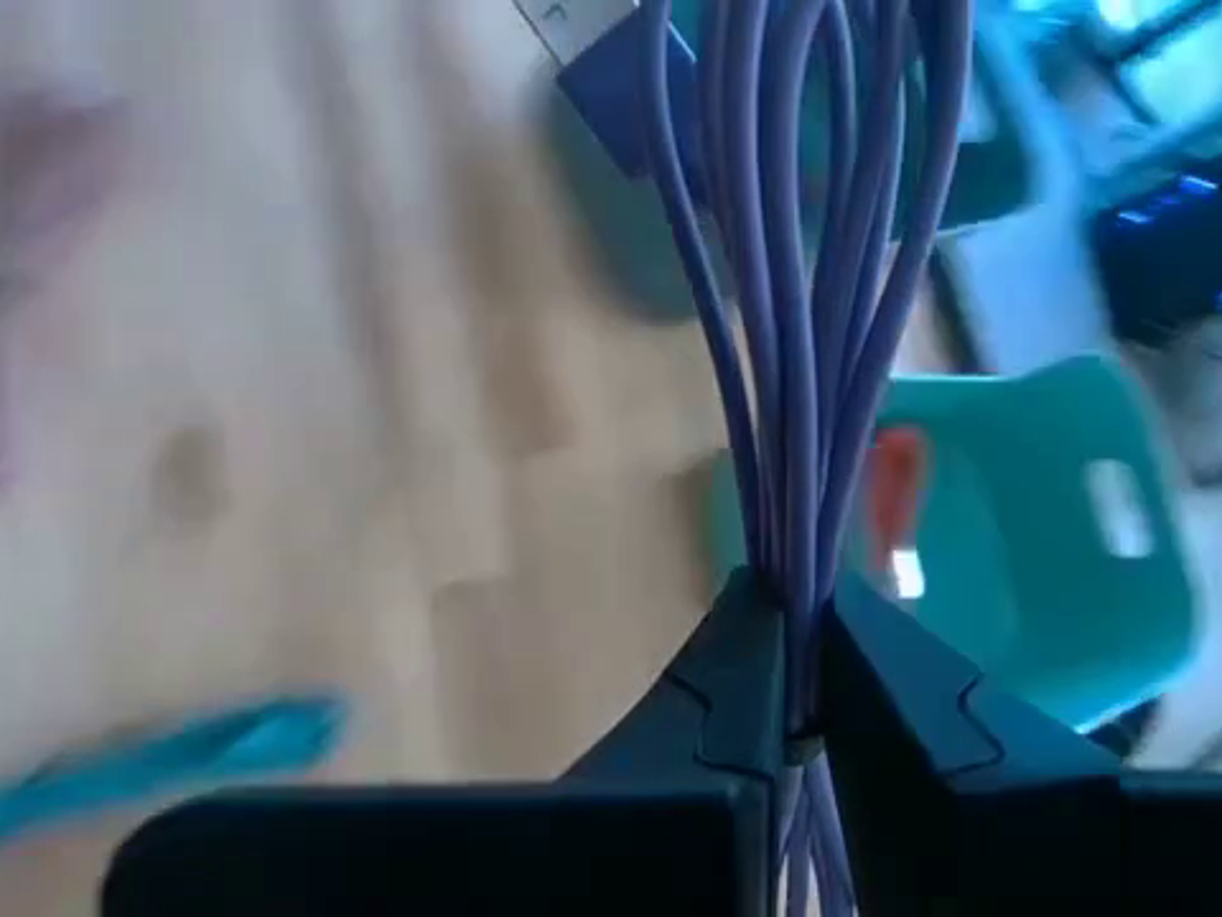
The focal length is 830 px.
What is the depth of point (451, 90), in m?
0.39
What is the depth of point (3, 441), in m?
0.25
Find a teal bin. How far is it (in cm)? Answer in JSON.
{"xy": [1055, 597], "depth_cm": 52.4}
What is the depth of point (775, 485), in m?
0.10
